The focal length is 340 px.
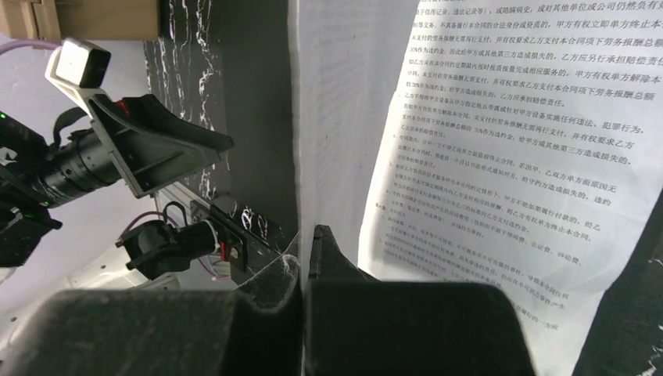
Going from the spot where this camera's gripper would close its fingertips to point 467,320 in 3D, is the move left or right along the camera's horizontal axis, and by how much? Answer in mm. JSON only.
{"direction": "right", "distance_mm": 20}

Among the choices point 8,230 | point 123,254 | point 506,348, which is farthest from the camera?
point 123,254

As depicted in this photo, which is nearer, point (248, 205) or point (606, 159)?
point (606, 159)

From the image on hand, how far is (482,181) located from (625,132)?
0.088 meters

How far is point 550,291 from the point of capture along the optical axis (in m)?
0.240

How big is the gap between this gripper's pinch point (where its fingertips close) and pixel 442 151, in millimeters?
165

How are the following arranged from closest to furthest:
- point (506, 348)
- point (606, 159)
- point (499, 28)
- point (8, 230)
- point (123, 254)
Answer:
point (506, 348) < point (606, 159) < point (499, 28) < point (8, 230) < point (123, 254)

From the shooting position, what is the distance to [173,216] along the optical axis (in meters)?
0.728

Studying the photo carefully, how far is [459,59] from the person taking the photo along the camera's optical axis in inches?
9.71

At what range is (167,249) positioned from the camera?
529 millimetres

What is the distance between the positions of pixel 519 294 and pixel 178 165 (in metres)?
0.325

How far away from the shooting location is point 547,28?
205 mm

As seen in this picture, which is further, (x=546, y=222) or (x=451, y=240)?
(x=451, y=240)

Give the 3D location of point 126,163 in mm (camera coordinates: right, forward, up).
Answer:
(-192, 314, 26)

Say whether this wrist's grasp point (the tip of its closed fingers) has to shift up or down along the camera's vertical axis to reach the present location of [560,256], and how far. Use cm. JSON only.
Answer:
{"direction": "down", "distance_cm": 2.7}

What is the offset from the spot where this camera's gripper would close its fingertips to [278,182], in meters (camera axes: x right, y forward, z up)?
(-0.063, 0.300, 0.029)

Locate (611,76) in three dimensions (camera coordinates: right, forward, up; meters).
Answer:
(0.158, 0.190, 0.065)

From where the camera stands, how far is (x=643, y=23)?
0.177m

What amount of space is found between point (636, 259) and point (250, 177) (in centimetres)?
43.0

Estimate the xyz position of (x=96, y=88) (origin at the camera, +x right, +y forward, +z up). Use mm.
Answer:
(-248, 353, 109)

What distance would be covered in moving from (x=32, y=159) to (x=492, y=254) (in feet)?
1.397

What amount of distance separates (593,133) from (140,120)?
0.421m

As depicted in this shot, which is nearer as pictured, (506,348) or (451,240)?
(506,348)

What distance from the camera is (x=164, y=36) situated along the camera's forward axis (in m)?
0.599

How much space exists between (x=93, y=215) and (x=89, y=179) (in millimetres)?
539

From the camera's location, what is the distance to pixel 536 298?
0.248 metres

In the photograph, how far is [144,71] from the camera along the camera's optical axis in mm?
781
